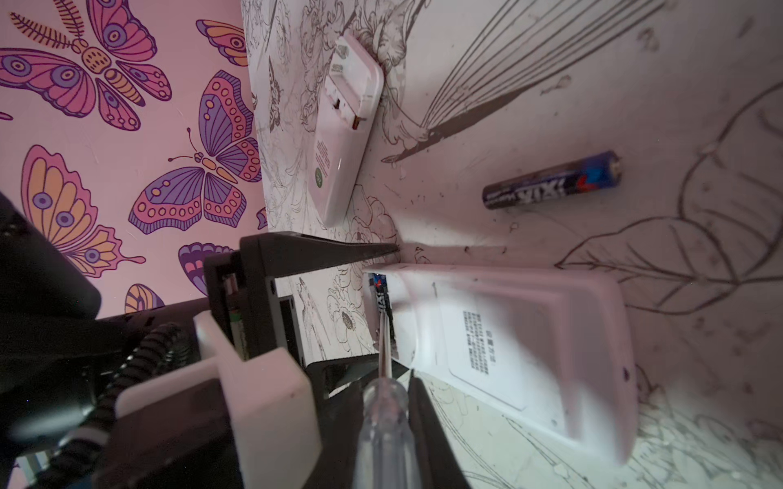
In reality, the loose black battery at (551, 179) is 10 millimetres wide.
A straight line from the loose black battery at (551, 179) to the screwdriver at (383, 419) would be 85 millimetres long.
